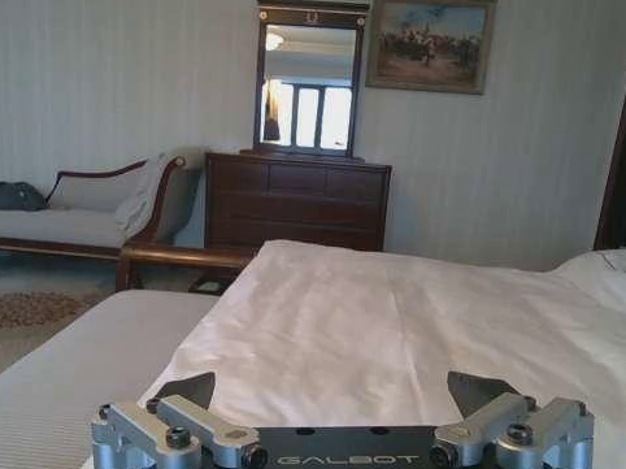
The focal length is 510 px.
What depth would a depth sensor at the camera report for pixel (604, 222)?
Answer: 11.7 feet
Let me know the depth of pixel (577, 29).
Answer: 11.4 feet
What distance is pixel (520, 88) from the camera at?
Answer: 11.7 feet
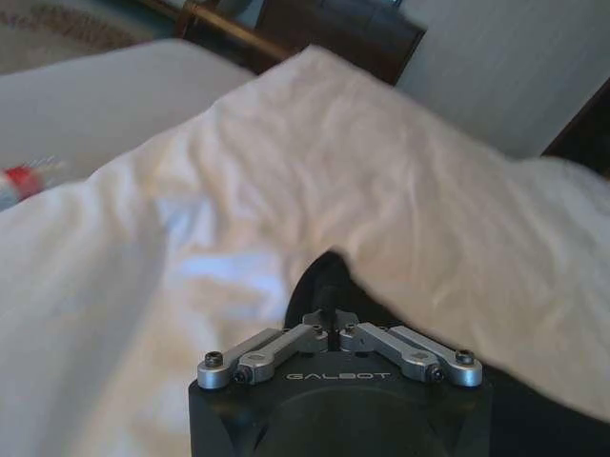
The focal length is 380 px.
What depth would a depth sensor at the camera report for pixel (497, 340)?
Answer: 1.6 feet
Let me know the depth of pixel (549, 68).
Answer: 10.1 feet
What distance is pixel (100, 161) from the camera at?
Answer: 2.2 feet
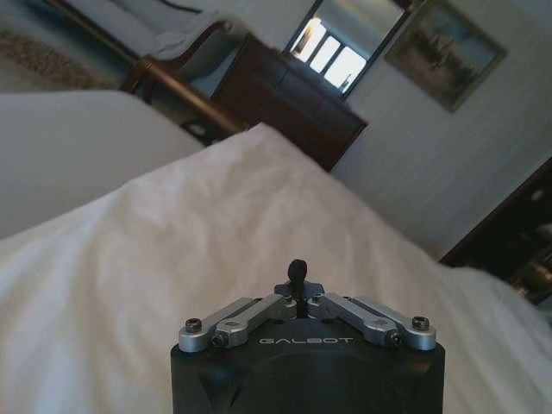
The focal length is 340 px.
What depth would a depth sensor at the camera report for pixel (469, 41)?
Answer: 9.3 feet
Let me know the depth of pixel (37, 58).
Answer: 6.6 feet
What distance is pixel (524, 395) from the camera at?
Answer: 2.3 feet
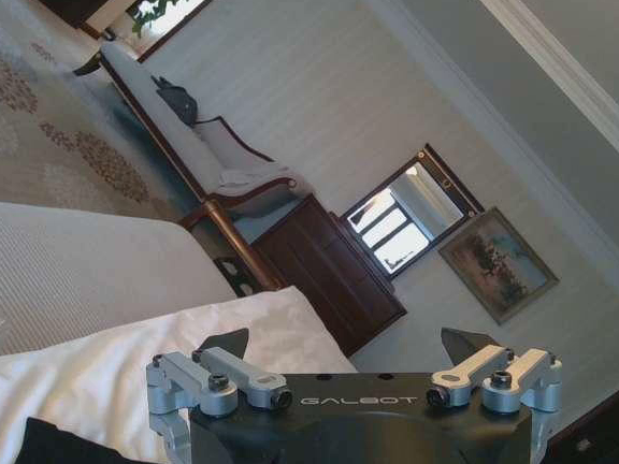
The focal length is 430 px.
What depth would a depth sensor at the camera report for pixel (530, 174)?
Answer: 11.3 feet
Let me know the depth of pixel (32, 109).
Answer: 7.7 feet
What distance is pixel (319, 146) from the camera at?
Answer: 12.3 feet
